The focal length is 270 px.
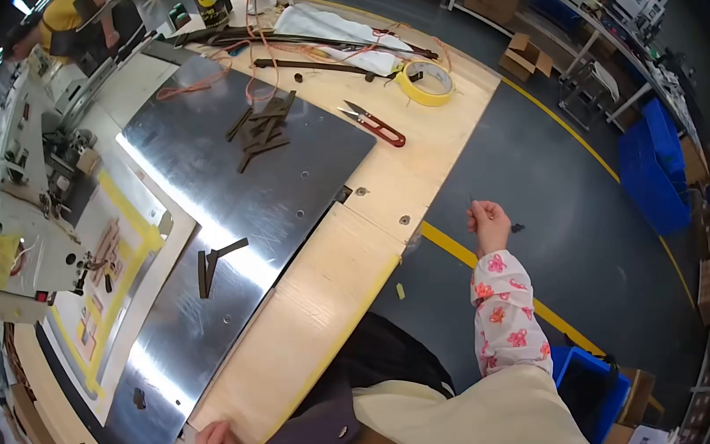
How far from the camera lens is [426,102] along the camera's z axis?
0.40m

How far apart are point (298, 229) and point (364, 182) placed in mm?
107

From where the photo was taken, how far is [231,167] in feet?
1.14

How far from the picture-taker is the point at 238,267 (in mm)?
307

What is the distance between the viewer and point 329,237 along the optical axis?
1.099ft

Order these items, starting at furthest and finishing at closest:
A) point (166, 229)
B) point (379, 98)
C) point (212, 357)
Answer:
point (379, 98), point (166, 229), point (212, 357)

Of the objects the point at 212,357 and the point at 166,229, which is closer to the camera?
the point at 212,357

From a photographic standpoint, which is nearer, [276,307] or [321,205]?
[276,307]

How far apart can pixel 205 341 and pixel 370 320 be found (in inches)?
12.59

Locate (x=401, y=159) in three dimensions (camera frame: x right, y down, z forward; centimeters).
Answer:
(6.4, -8.7, 36.8)

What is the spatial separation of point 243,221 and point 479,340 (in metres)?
0.38

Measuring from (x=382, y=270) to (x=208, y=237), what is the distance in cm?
22.5

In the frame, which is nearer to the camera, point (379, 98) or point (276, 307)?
point (276, 307)

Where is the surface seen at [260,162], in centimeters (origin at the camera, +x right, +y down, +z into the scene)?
(-12.8, -8.2, 34.9)

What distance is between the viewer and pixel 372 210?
347 mm

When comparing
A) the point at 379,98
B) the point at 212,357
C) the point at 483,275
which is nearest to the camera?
the point at 212,357

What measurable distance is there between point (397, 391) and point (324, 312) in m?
0.15

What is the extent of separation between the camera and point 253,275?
30.7cm

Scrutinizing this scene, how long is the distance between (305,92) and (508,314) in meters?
0.46

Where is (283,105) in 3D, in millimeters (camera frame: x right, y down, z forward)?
(-108, -176, 373)

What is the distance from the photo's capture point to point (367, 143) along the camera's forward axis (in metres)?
0.36

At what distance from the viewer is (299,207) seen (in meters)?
0.34

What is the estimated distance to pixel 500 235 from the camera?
0.39 metres
